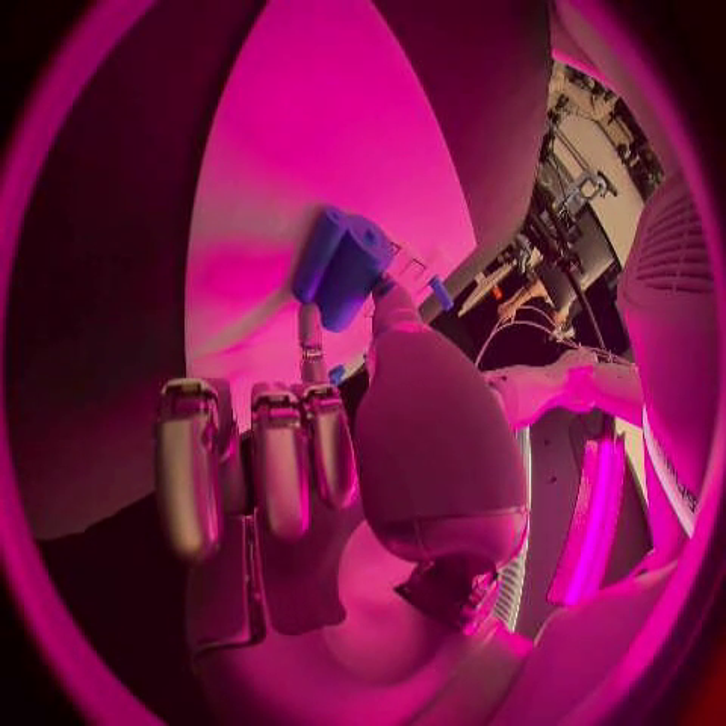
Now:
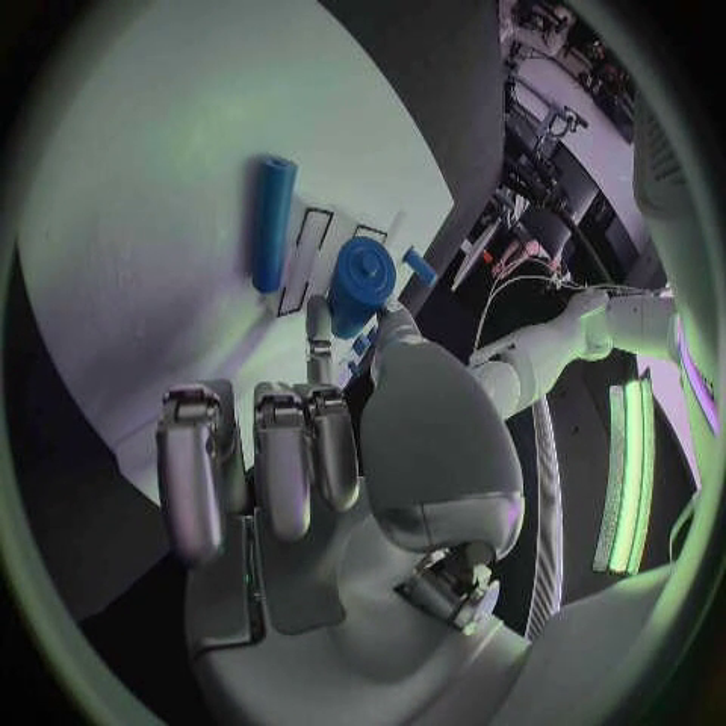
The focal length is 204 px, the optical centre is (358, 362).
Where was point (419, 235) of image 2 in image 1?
[444, 266]
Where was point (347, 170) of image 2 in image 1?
[413, 218]
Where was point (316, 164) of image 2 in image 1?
[399, 212]
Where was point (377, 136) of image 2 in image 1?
[437, 200]
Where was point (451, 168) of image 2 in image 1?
[480, 221]
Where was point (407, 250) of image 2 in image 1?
[432, 277]
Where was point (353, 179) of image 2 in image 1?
[415, 224]
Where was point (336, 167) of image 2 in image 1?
[408, 216]
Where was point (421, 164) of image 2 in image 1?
[459, 218]
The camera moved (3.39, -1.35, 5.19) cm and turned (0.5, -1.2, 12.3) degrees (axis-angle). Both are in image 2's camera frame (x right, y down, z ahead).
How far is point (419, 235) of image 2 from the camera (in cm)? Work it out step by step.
In image 1: (444, 266)
Lens distortion: too large to triangulate
Depth by eye: about 23.4 cm
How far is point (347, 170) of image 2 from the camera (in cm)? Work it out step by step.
In image 1: (413, 218)
Lens distortion: too large to triangulate
Depth by eye: about 9.6 cm
